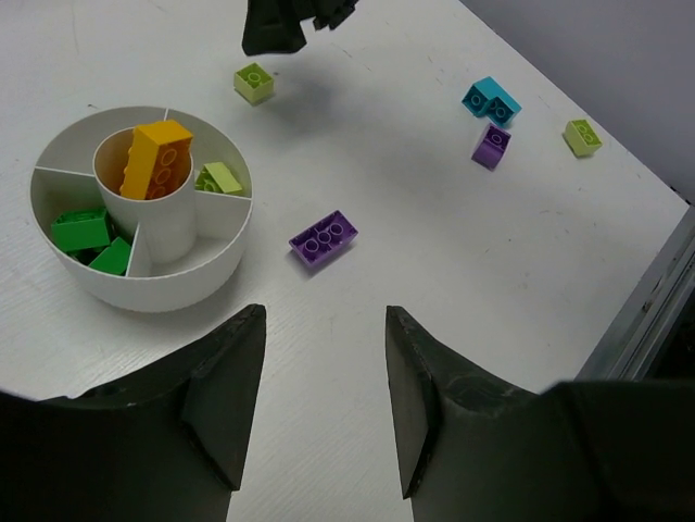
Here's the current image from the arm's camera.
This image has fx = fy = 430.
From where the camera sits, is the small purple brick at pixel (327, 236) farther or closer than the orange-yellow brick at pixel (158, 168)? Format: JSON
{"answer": "farther"}
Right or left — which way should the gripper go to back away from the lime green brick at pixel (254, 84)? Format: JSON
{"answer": "right"}
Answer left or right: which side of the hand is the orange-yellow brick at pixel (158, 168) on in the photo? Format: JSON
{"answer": "left"}
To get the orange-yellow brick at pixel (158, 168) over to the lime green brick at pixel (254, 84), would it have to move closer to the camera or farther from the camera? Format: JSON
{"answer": "farther"}
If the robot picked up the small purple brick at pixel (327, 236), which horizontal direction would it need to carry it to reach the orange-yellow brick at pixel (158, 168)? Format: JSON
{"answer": "left"}
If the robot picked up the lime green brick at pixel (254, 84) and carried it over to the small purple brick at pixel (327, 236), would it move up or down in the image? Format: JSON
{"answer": "down"}
